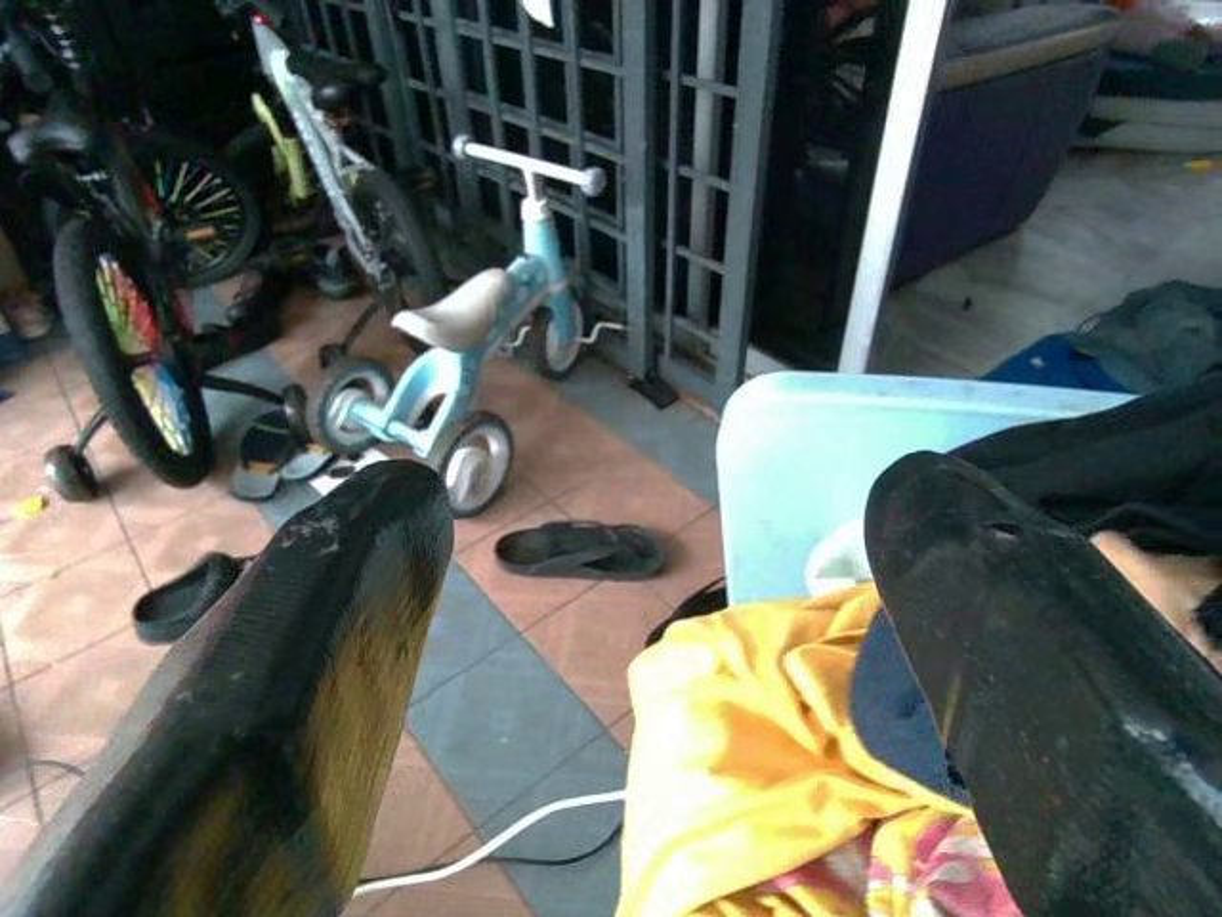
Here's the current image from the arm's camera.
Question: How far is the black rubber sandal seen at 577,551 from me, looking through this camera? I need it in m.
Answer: Approx. 1.074 meters.

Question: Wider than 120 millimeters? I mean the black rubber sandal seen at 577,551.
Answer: Nope.

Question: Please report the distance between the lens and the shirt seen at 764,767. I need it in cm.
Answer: Approx. 24.5 centimeters.

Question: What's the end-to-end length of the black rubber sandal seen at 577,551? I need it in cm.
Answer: Approx. 25.0 centimeters.

